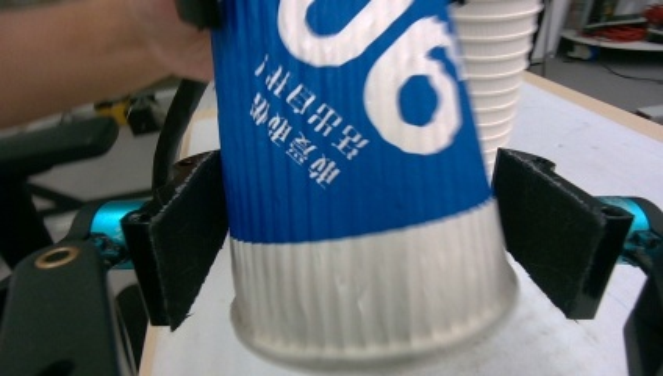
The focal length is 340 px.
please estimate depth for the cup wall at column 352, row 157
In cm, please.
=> 7.9 cm
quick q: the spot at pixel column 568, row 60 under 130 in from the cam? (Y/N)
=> Y
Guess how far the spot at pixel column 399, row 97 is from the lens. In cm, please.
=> 7.7 cm
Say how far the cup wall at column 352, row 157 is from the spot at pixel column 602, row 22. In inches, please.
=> 116.4 in
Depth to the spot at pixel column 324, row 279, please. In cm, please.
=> 8.1 cm
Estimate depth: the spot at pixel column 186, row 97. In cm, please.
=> 23.5 cm
